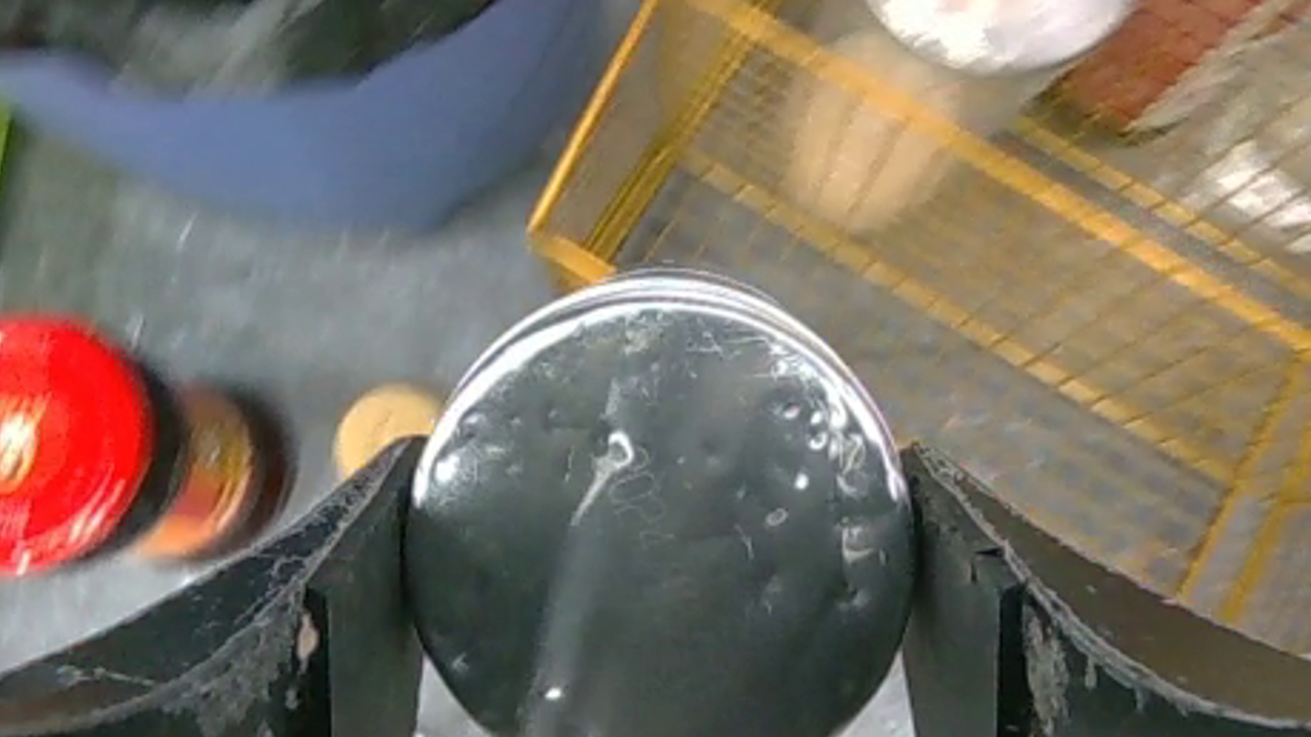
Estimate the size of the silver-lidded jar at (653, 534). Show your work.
Physical size ≈ 5.6 cm
Edge pixels: (479, 360), (842, 724)
Apparent size = √((842 − 479)² + (724 − 360)²) = 514 px
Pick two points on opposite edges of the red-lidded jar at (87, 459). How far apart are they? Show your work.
Physical size ≈ 5.9 cm
Edge pixels: (87, 329), (87, 558)
Apparent size = 558 − 329 = 229 px
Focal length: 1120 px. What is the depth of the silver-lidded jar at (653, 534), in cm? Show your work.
Distance from the camera = focal length × physical size / apparent size = 1120 × 5.6 / 514 = 12.2 cm
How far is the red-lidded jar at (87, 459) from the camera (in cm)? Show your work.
Distance from the camera = focal length × physical size / apparent size = 1120 × 5.9 / 229 = 28.9 cm
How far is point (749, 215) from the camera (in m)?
0.44
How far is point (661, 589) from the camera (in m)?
0.12
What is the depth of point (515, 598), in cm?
12.0
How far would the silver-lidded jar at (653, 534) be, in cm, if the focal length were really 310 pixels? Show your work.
Distance from the camera = focal length × physical size / apparent size = 310 × 5.6 / 514 = 3.4 cm
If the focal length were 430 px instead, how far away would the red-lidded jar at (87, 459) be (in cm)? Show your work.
Distance from the camera = focal length × physical size / apparent size = 430 × 5.9 / 229 = 11.1 cm
